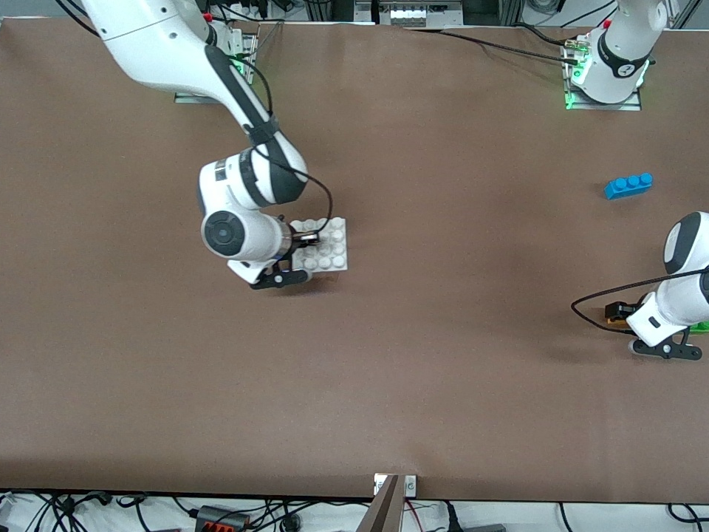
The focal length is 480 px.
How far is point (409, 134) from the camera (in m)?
1.226
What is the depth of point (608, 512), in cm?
95.3
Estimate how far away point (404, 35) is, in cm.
131.8
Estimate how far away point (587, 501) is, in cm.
95.7
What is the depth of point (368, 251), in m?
1.132
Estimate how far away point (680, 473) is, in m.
0.973
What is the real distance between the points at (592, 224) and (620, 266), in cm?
11.7
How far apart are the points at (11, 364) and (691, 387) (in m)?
1.463
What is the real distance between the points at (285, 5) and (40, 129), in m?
1.390
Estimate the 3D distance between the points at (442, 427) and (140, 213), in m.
0.867
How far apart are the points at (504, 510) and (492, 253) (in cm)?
54.1
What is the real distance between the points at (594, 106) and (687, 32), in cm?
37.7
